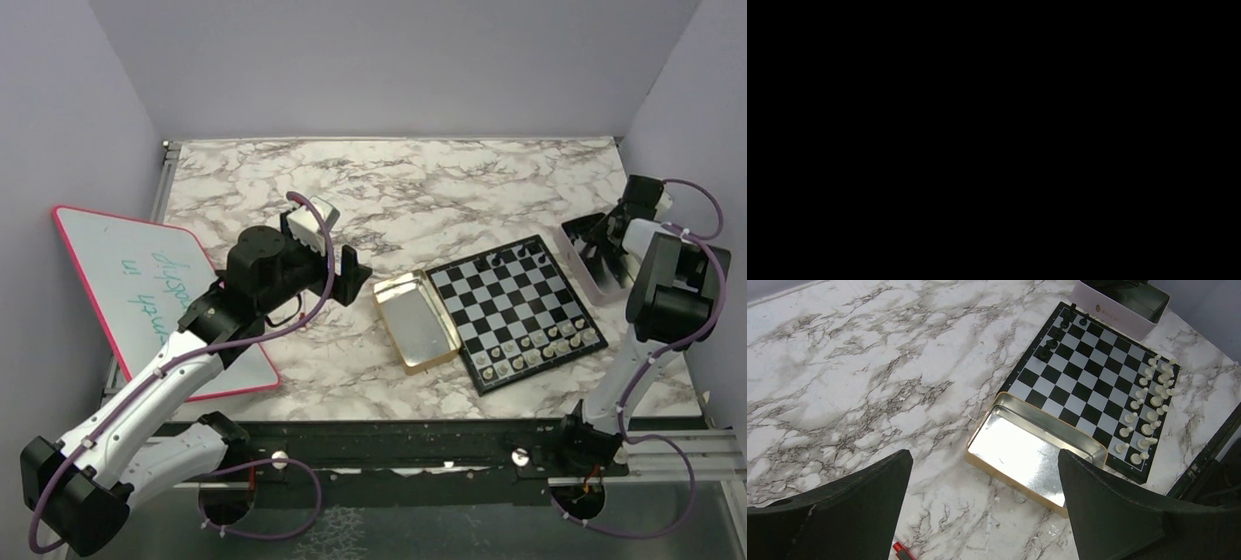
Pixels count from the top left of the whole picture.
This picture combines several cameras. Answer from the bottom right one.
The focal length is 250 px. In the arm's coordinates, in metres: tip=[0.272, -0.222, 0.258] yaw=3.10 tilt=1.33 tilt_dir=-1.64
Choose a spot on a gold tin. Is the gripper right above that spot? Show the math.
Gold tin: pixel (1021, 449)
Where the gripper would land: (968, 508)
Error right in the image ≈ 0.081 m
Error up in the image ≈ 0.092 m
Image right, in the arm's axes = (cos(yaw), sin(yaw)) = (cos(3.10), sin(3.10)) = (-0.999, 0.042)
Image up, in the arm's axes = (-sin(yaw), cos(yaw)) = (-0.042, -0.999)
Move = error right * image right + error up * image up = 0.081 * (-0.999, 0.042) + 0.092 * (-0.042, -0.999) = (-0.085, -0.089) m
Goal = tip + move = (0.272, -0.222) + (-0.085, -0.089) = (0.187, -0.311) m
Length of the move = sqrt((-0.085)^2 + (-0.089)^2) = 0.123 m
Lined up (within 0.02 m)? 0.123 >= 0.02, so no
